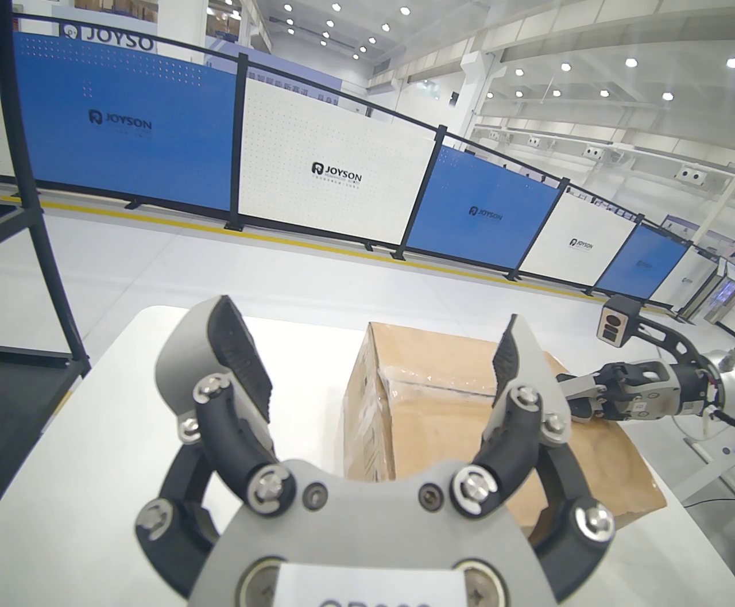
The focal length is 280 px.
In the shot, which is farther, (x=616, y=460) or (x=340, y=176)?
(x=340, y=176)

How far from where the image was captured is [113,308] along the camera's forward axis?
1.230 meters

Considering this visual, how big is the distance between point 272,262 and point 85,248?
106.4 cm

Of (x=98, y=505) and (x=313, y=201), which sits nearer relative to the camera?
(x=98, y=505)

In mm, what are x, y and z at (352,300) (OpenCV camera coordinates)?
(-146, -21, 1890)

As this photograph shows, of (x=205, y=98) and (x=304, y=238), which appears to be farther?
(x=304, y=238)

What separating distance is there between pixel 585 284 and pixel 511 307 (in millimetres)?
1831

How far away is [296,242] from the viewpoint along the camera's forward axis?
2.379 metres

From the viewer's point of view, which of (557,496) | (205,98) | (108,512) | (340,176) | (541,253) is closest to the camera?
(557,496)

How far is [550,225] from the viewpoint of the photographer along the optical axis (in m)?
2.902

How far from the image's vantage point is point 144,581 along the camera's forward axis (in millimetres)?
224

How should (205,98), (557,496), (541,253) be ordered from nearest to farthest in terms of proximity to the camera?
(557,496), (205,98), (541,253)

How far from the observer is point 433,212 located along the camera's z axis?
8.457 ft

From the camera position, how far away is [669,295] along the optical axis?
13.271 feet

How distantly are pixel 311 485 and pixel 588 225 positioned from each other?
3.903 m

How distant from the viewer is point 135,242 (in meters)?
1.693

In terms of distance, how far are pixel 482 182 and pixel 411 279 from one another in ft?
3.666

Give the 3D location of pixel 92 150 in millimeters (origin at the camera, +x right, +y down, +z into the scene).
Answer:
(-1952, -1058, 1735)

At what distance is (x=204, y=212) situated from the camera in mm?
2137

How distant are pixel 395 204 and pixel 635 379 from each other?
239.8 cm

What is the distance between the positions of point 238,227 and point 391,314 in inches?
58.56

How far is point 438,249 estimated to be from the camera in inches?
110.88

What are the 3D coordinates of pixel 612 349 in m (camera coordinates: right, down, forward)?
(2.191, 0.419, 2.437)
